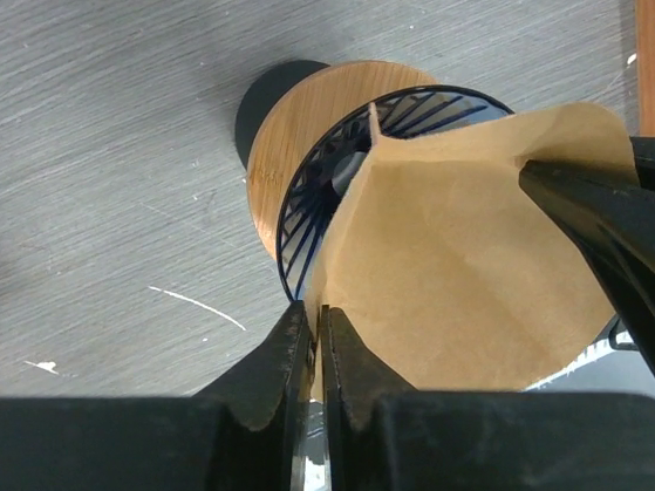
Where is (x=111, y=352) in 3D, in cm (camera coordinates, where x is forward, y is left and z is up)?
(37.1, 16.0, -7.9)

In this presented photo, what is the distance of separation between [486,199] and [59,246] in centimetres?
28.3

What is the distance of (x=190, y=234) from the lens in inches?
13.80

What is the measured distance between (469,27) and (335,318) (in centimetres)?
28.7

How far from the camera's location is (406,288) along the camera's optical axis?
0.165 metres

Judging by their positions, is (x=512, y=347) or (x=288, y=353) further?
(x=512, y=347)

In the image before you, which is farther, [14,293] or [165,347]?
[165,347]

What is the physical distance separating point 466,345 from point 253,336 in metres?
0.253

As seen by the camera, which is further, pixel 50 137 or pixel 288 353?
pixel 50 137

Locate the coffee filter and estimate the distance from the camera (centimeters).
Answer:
(457, 263), 17.0 centimeters

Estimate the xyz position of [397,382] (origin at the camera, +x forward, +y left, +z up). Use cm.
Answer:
(8.8, -1.2, -2.4)

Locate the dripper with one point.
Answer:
(287, 157)

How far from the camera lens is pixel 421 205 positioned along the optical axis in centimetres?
16.0

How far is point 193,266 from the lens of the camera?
1.181ft

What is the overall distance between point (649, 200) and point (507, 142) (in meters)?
0.043

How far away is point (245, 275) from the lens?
374mm

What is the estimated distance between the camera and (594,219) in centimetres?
12.8

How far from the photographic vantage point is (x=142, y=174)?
1.069 ft

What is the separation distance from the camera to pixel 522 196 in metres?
0.162
